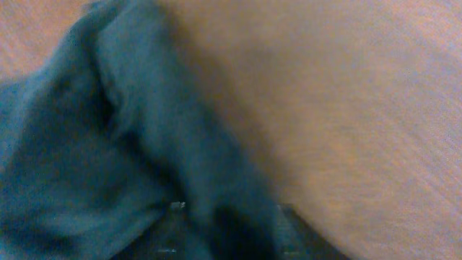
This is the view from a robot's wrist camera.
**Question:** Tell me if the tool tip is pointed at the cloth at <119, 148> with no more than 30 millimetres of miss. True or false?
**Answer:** false

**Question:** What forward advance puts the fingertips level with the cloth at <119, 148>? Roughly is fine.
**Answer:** 37 millimetres

